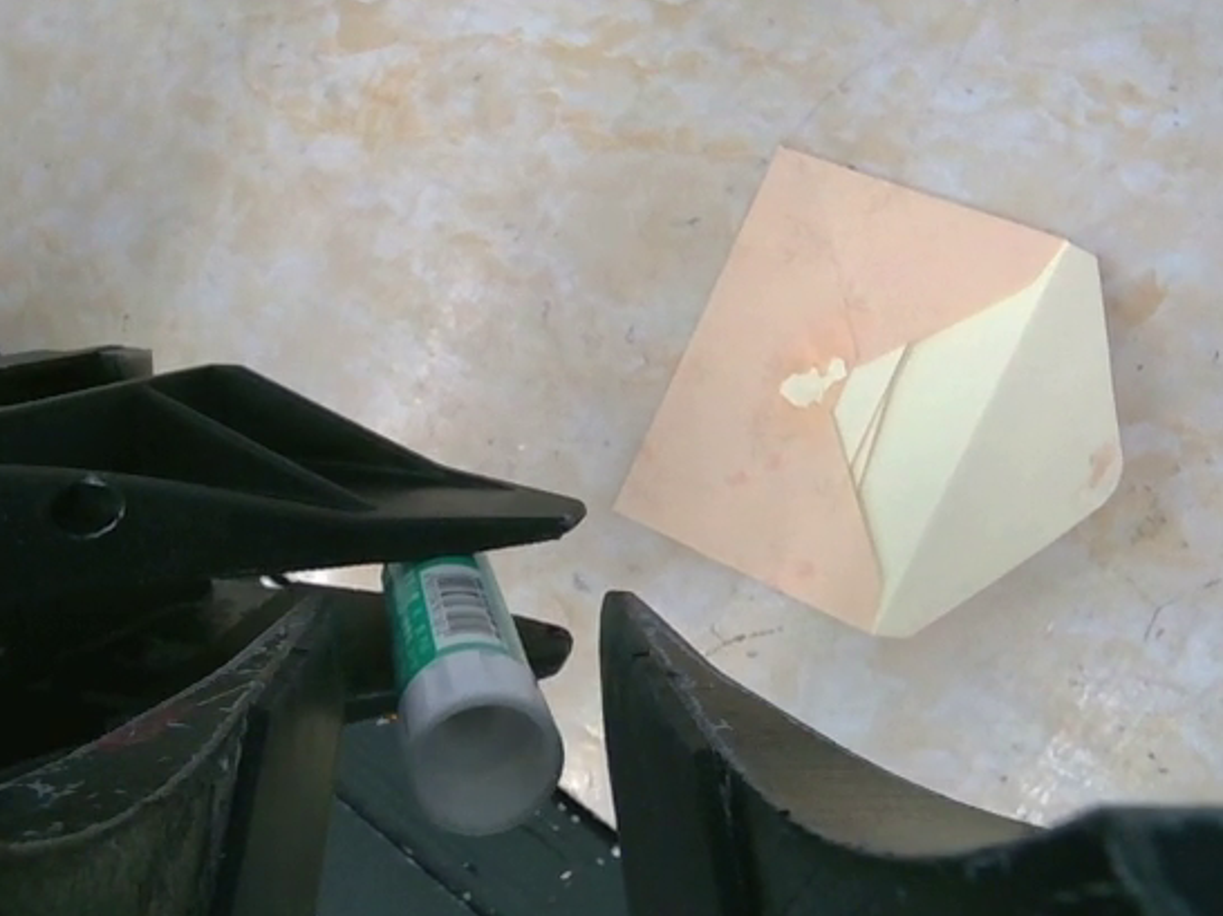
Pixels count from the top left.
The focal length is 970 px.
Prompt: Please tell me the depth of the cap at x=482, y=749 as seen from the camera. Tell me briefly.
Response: The range from the camera to the cap at x=482, y=749 is 11.7cm.

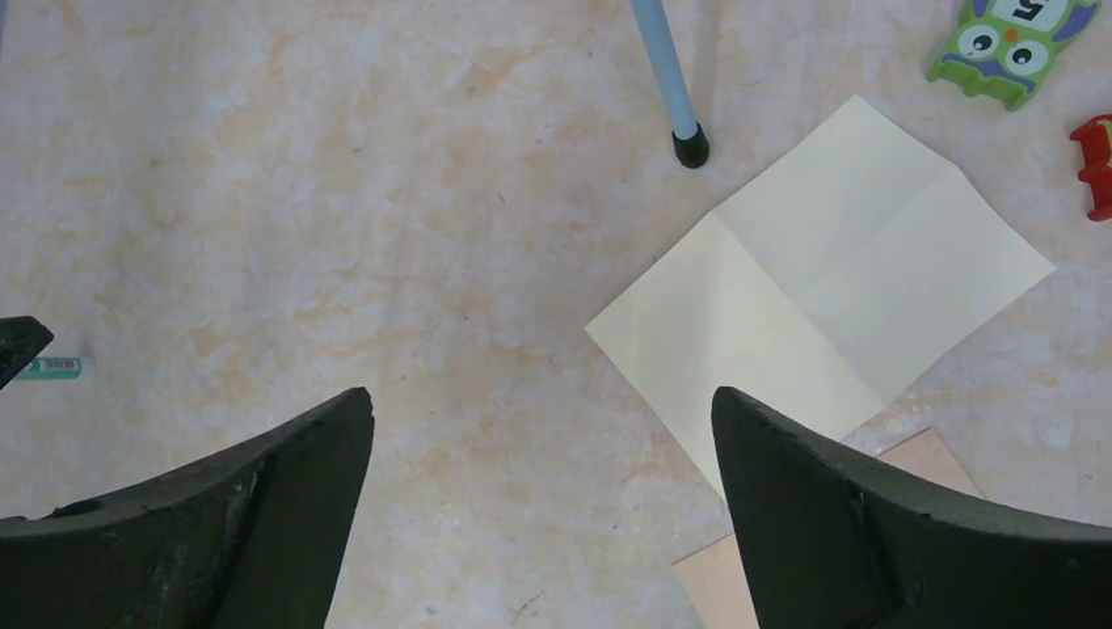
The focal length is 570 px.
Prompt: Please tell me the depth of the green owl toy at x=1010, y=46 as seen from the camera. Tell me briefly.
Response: The range from the camera to the green owl toy at x=1010, y=46 is 28.3cm.

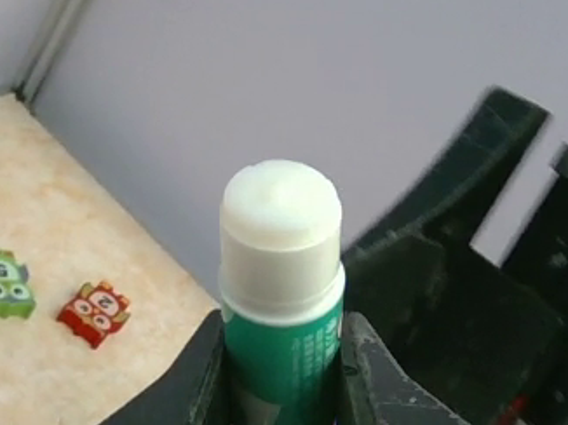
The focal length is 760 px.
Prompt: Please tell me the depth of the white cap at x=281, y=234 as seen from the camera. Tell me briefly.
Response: The range from the camera to the white cap at x=281, y=234 is 10.4cm.

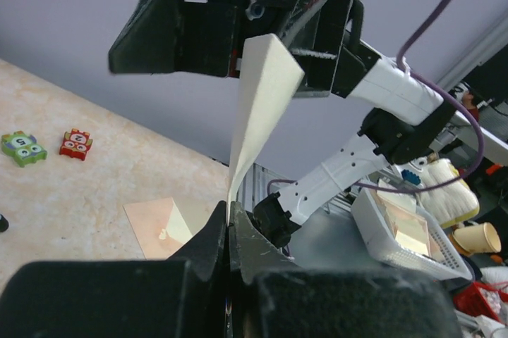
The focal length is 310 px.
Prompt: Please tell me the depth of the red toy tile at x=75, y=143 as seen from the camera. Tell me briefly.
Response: The range from the camera to the red toy tile at x=75, y=143 is 61.8cm.

